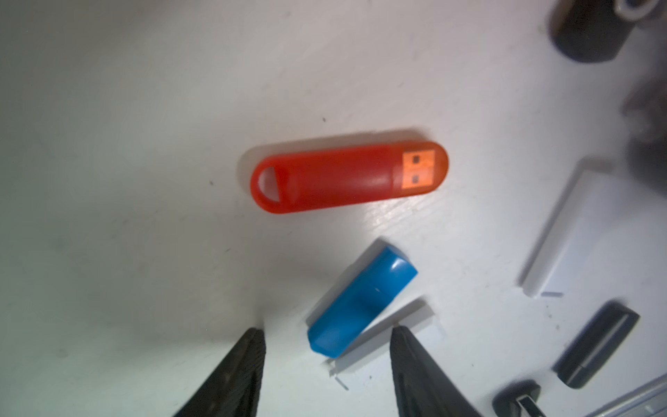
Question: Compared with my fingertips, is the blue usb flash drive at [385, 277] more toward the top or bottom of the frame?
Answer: top

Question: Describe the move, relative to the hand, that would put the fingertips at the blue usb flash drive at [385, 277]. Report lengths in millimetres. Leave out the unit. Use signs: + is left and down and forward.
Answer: (-21, -24, 7)

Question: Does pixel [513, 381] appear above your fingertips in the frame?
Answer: no

